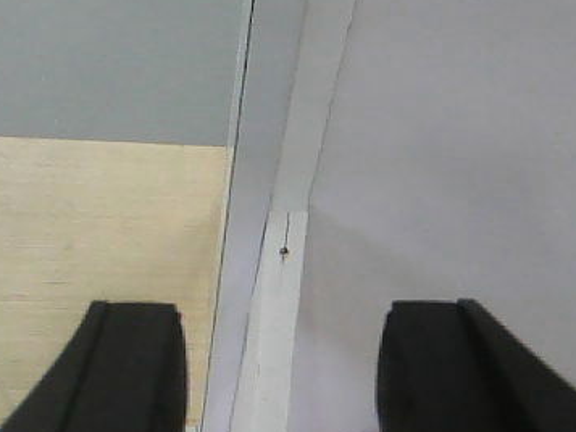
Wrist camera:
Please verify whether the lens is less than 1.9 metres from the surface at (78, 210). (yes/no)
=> yes
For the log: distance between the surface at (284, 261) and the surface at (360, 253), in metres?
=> approximately 0.079 metres
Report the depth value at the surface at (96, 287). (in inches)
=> approximately 47.3 inches
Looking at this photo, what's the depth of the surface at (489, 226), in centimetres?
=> approximately 69.9 centimetres
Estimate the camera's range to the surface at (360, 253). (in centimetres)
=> approximately 71.9 centimetres
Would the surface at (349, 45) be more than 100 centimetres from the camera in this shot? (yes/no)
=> no
